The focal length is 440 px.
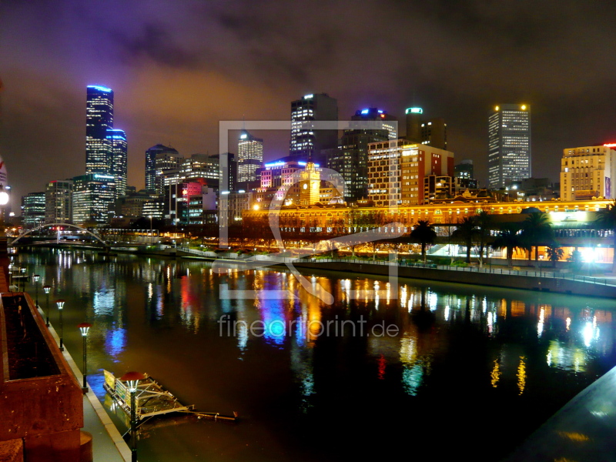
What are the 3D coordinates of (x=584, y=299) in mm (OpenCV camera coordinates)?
(21930, 5414, 34969)

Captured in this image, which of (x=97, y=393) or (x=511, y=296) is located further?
(x=511, y=296)

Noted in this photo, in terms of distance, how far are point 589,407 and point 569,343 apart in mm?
9279

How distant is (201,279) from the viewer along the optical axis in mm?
48531

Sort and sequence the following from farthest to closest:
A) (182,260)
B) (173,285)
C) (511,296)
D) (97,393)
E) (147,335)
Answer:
(182,260) → (173,285) → (511,296) → (147,335) → (97,393)

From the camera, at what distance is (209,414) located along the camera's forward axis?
13.0 meters

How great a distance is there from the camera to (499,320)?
27.6 metres

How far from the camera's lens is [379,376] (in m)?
17.0

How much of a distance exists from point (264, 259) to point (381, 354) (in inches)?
1798

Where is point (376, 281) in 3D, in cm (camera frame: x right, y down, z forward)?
(741, 542, 4734)

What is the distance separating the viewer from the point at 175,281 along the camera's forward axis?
1869 inches

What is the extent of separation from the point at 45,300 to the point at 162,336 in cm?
1584

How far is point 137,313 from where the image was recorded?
2975 cm

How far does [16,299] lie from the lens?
16.7 metres

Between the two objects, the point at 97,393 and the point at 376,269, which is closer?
the point at 97,393

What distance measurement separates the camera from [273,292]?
3925 centimetres

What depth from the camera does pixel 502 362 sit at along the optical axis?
1911 cm

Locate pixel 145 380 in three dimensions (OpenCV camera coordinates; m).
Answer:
(-5.56, 5.13, 15.09)

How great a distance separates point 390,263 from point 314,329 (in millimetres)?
28325

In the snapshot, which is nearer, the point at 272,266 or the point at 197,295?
the point at 197,295

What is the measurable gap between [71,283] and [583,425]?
46379 millimetres

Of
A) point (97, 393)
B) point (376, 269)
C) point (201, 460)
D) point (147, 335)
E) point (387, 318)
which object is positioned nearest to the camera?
point (201, 460)

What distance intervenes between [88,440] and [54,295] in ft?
111
